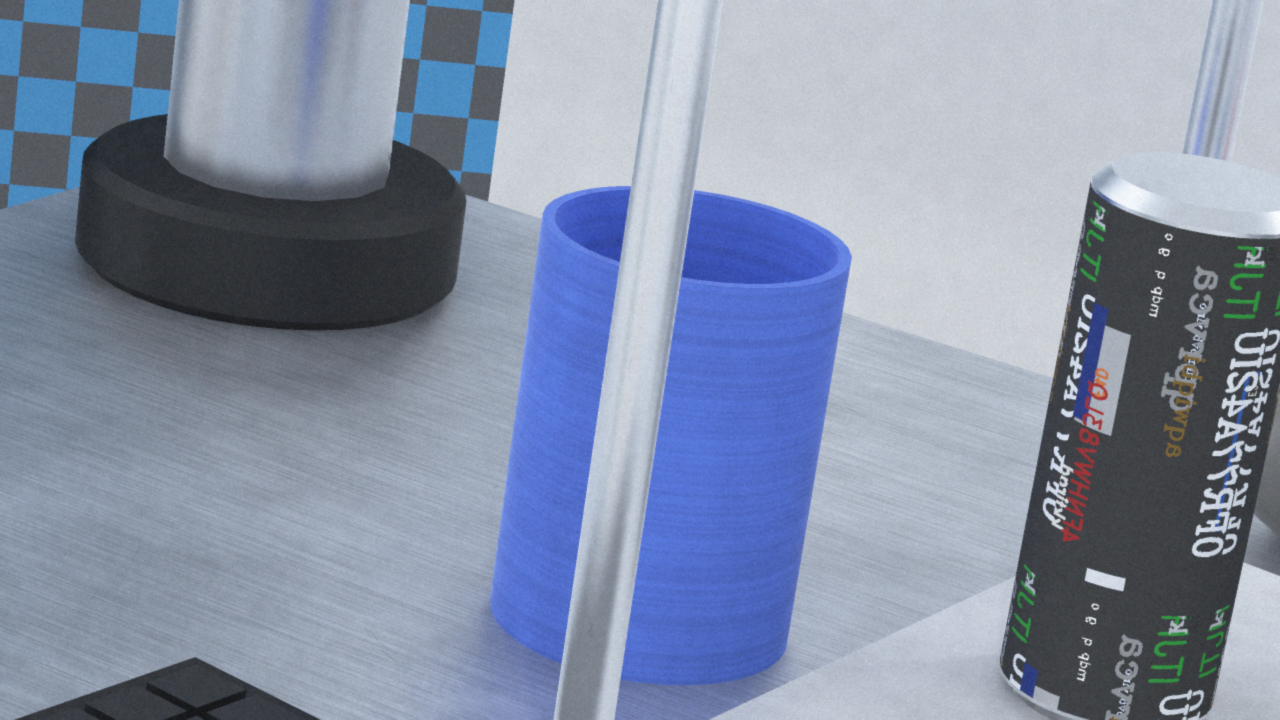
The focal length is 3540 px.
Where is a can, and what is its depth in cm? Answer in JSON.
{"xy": [1150, 443], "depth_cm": 82.3}
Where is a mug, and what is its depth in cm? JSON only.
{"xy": [706, 441], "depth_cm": 86.1}
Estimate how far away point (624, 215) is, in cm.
91.4
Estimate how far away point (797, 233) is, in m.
0.908
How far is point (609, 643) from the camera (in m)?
0.770
